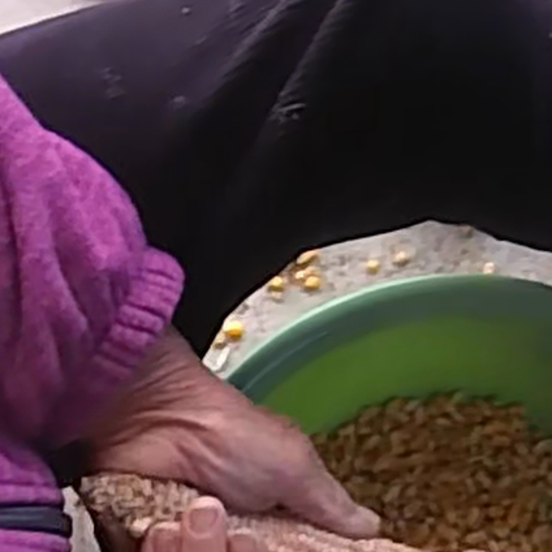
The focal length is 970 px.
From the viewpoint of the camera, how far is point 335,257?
683mm

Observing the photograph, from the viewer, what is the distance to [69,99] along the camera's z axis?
38.1 cm

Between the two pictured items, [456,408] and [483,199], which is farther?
[456,408]

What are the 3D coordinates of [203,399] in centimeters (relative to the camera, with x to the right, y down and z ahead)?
(-2.8, 4.8, 39.5)

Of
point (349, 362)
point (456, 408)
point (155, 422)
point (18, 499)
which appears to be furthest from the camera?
point (456, 408)

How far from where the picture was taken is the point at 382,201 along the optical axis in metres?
0.432

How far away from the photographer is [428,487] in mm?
615

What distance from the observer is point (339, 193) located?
0.416m

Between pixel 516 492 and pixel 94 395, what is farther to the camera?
pixel 516 492

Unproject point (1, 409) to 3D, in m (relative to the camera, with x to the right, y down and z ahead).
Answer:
(-0.098, 0.047, 0.364)

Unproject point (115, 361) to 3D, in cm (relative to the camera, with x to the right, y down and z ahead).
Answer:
(-5.9, 3.1, 36.8)

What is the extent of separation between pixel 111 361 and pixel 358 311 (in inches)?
7.89

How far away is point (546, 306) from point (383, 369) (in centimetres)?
11.2

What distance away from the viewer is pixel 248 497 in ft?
1.295

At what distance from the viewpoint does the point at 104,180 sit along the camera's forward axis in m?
0.375

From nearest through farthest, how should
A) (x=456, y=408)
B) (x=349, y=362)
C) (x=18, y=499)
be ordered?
1. (x=18, y=499)
2. (x=349, y=362)
3. (x=456, y=408)

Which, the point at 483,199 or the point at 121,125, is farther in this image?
the point at 483,199

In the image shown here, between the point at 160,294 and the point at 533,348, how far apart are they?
0.905 feet

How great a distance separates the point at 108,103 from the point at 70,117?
0.016 m

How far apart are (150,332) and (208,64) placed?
4.10 inches

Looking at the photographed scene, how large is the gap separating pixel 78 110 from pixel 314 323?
0.206 m

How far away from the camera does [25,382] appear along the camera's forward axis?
0.353 m

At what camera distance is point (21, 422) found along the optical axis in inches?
14.52
